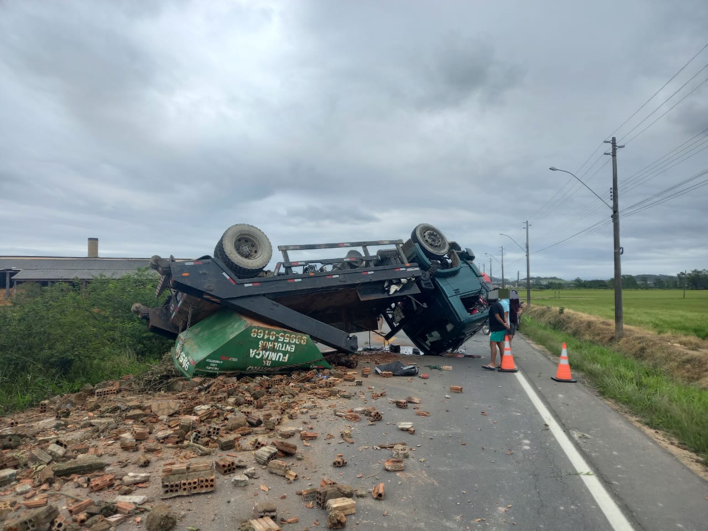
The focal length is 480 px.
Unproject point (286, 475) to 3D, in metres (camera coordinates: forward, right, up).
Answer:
(3.93, -0.55, -1.71)

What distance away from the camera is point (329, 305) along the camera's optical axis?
1009 cm

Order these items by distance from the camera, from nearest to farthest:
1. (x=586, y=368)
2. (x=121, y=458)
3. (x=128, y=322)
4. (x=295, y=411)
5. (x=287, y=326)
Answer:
(x=121, y=458)
(x=295, y=411)
(x=287, y=326)
(x=586, y=368)
(x=128, y=322)

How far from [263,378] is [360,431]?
295cm

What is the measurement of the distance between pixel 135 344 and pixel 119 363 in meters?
1.83

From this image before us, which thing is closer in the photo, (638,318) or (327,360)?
(327,360)

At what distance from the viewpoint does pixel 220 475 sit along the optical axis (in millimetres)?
3955

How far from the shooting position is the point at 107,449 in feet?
15.2

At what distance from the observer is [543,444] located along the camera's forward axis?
5.00m

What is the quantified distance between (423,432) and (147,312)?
678 centimetres

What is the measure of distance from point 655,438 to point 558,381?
3317mm

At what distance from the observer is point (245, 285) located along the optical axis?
26.9 ft

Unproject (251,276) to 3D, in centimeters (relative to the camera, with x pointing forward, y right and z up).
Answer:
(847, -180, -20)

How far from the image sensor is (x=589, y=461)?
15.0ft

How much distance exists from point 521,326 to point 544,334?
4465 mm

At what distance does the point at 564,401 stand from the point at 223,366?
17.2ft

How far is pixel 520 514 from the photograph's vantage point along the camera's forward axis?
135 inches

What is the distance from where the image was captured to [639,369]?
11.0 meters

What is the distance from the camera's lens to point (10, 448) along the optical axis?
4.84m

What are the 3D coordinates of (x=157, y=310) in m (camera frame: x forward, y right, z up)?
(9.92, -4.03, -0.93)

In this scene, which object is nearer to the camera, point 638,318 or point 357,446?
point 357,446

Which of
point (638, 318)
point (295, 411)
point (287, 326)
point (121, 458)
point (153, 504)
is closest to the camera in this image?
point (153, 504)

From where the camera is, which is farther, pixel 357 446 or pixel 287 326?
pixel 287 326
